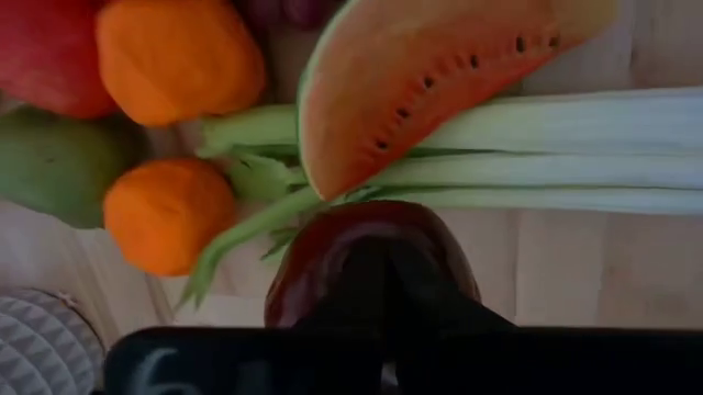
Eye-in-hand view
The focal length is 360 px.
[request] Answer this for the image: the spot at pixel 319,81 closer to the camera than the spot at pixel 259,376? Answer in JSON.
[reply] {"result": false}
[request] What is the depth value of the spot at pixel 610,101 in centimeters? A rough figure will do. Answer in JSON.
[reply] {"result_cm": 15}
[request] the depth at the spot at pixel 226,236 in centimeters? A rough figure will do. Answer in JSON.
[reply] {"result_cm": 20}
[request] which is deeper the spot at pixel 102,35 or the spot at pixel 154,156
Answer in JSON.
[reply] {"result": "spot at pixel 154,156"}
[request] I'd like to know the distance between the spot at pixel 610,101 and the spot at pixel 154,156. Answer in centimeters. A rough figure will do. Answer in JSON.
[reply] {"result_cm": 26}
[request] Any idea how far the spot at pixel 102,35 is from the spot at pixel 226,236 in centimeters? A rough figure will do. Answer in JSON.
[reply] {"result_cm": 11}
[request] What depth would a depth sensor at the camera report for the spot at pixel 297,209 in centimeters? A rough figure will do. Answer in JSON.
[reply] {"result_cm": 20}
